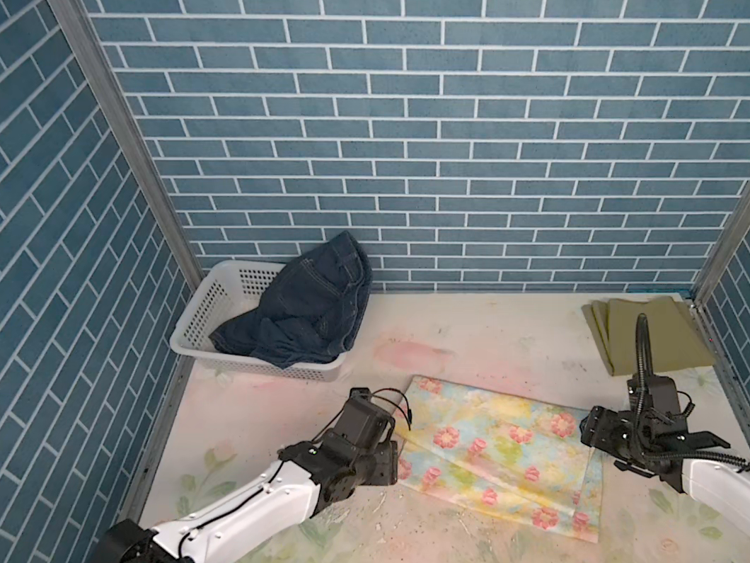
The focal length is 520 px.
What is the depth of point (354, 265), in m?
1.106
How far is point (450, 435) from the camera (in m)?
0.981
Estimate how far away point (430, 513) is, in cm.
90.2
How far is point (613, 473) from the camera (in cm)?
95.2
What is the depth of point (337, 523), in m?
0.891
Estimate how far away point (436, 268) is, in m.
1.230
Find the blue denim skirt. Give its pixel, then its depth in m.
(316, 304), 1.165 m
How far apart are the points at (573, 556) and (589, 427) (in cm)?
21.8
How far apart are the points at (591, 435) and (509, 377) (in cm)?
28.0
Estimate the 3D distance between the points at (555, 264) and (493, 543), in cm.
65.1
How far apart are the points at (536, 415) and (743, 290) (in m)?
0.550
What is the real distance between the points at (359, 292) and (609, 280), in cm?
61.5
